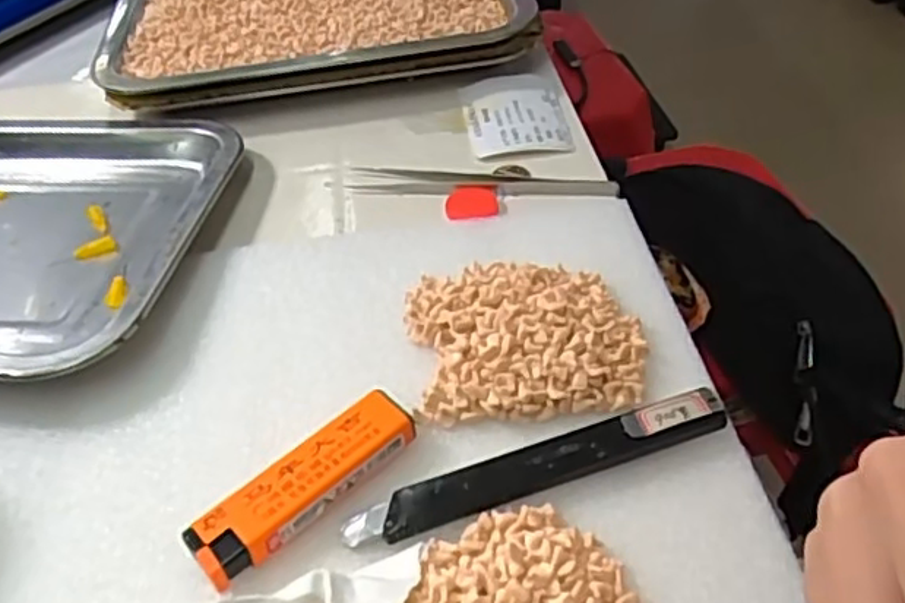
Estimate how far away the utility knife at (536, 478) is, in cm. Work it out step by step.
Opposite edges: (343, 534), (722, 403)
Physical size parallel to the image plane ≈ 13.4 cm
Size in the image = √((722 − 343)² + (534 − 403)²) = 401 px
Focal length ≈ 820 px
Distance = focal length × physical size / size in the image = 820 × 13.4 / 401 = 27.4 cm
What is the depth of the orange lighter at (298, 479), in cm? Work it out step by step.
Opposite edges: (199, 565), (401, 405)
Physical size parallel to the image plane ≈ 8.6 cm
Size in the image = √((401 − 199)² + (565 − 405)²) = 258 px
Distance = focal length × physical size / size in the image = 820 × 8.6 / 258 = 27.3 cm
